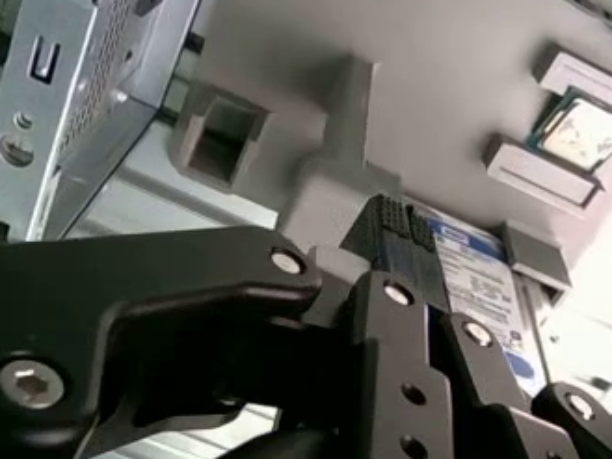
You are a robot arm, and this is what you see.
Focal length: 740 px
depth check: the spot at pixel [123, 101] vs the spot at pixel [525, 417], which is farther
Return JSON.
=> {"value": "spot at pixel [123, 101]"}
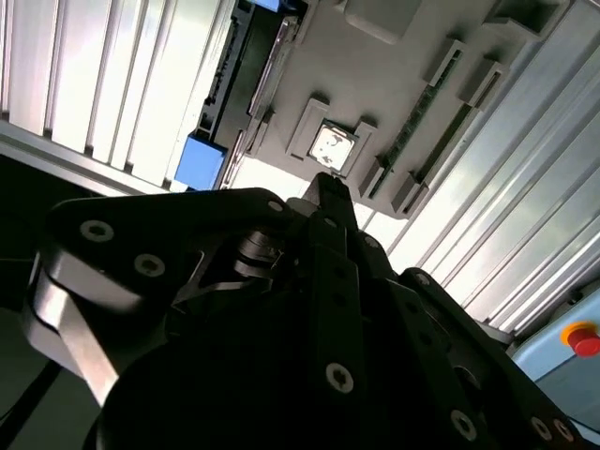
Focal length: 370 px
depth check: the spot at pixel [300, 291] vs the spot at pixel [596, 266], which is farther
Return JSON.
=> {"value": "spot at pixel [596, 266]"}
